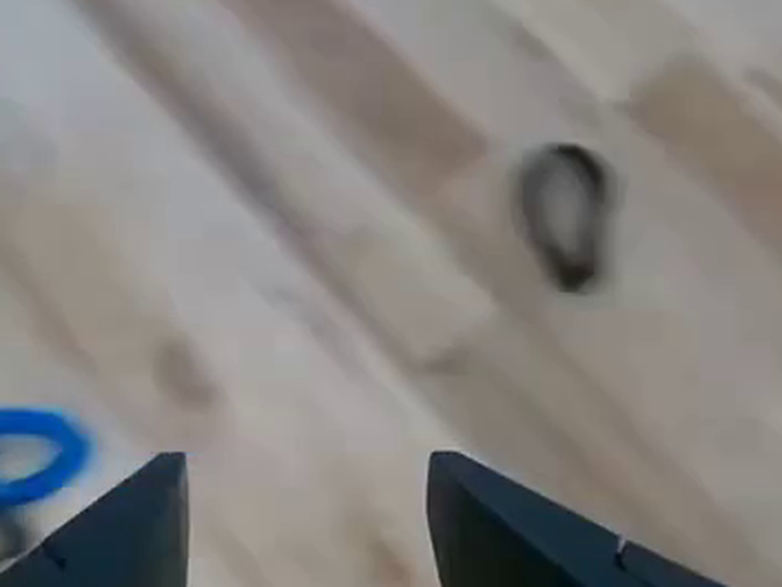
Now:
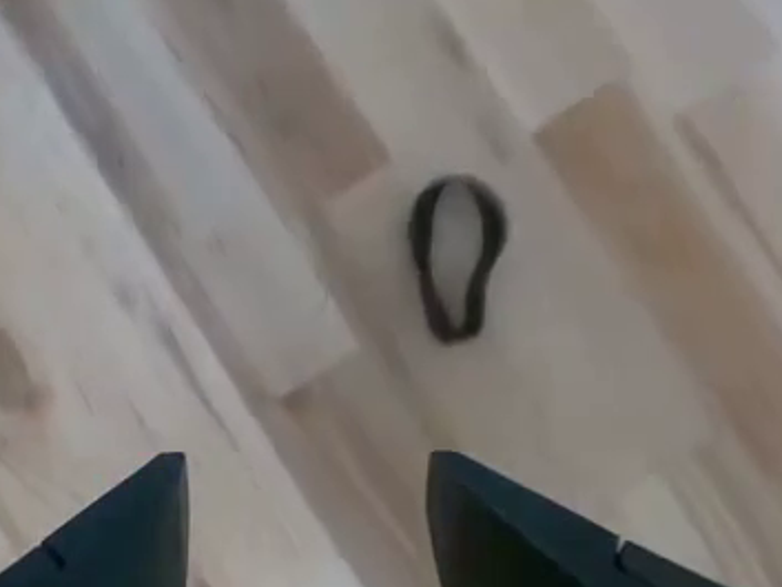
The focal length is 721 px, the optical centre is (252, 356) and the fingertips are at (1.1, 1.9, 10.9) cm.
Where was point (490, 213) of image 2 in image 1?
[591, 173]
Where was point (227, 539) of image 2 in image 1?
[400, 500]
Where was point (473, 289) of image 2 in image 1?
[587, 239]
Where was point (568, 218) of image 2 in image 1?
[665, 167]
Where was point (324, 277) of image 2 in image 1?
[450, 252]
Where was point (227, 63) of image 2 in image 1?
[333, 90]
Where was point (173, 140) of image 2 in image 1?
[301, 160]
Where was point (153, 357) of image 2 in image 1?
[307, 346]
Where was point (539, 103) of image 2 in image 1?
[615, 77]
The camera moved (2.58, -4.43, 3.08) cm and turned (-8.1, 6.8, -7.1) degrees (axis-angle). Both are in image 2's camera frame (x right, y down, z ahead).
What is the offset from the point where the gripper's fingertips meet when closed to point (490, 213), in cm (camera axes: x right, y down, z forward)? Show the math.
Same point in image 1: (591, 173)
Lens distortion: small
With the camera's turn undone = (591, 173) rotated by (8.1, -6.8, 7.1) degrees = (529, 111)
Shift in y = 111 - 213 = -102 px
Pixels from centre = 111 - 356 = -245 px
Depth = (focal length · move down - pixels from centre · move ahead) / shift = (721 · (-4.43) - (-245) · 3.08) / (-102) = (-3194.03 - (-754.6)) / (-102) = -2439.43 / (-102) = 23.9 cm
Right of the camera = (x - centre x) · depth / focal length = (490 - 252) · 23.9 / 721 = 7.9 cm
Down from the camera = (y - centre y) · depth / focal length = (213 - 356) · 23.9 / 721 = -4.7 cm
From the fingertips = (right, down, depth) - fingertips = (7.9, -4.7, 23.9) - (1.1, 1.9, 10.9) = (6.8, -6.6, 13.0) cm
Would the fingertips close on that exact spot? no
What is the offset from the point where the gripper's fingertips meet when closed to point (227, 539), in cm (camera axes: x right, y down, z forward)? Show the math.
Same point in image 1: (400, 500)
Lens distortion: small
With the camera's turn undone = (400, 500) rotated by (8.1, -6.8, 7.1) degrees = (299, 406)
Shift in y = 406 - 539 = -133 px
Pixels from centre = 406 - 356 = 50 px
Depth = (focal length · move down - pixels from centre · move ahead) / shift = (721 · (-4.43) - 50 · 3.08) / (-133) = (-3194.03 - 154) / (-133) = -3348.03 / (-133) = 25.2 cm
Right of the camera = (x - centre x) · depth / focal length = (227 - 252) · 25.2 / 721 = -0.9 cm
Down from the camera = (y - centre y) · depth / focal length = (539 - 356) · 25.2 / 721 = 6.4 cm
From the fingertips = (right, down, depth) - fingertips = (-0.9, 6.4, 25.2) - (1.1, 1.9, 10.9) = (-2.0, 4.5, 14.3) cm
Would the fingertips close on that exact spot? no
